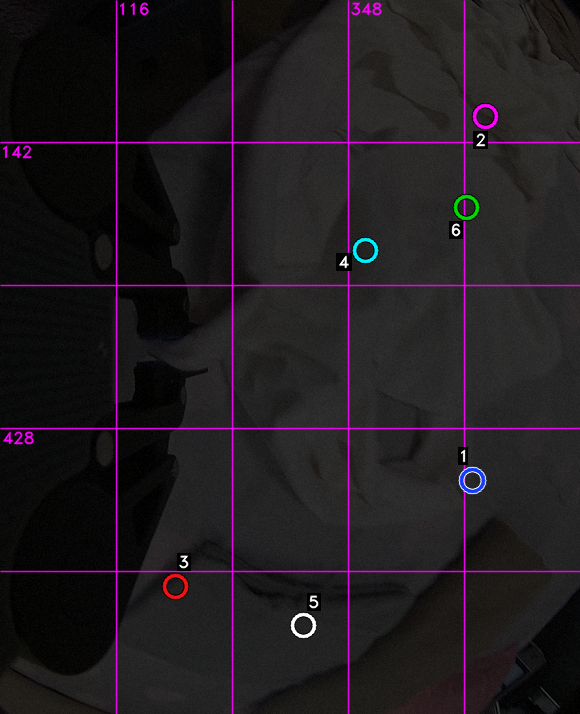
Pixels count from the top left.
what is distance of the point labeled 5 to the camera ~25.3 centimetres
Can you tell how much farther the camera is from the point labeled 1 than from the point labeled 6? ~9.7 centimetres
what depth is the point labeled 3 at ~23.0 centimetres
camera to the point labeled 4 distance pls ~18.5 centimetres
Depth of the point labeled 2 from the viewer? ~21.6 centimetres
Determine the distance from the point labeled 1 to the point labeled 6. ~27.3 centimetres
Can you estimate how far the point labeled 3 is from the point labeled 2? ~52.6 centimetres
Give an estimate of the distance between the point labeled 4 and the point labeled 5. ~34.4 centimetres
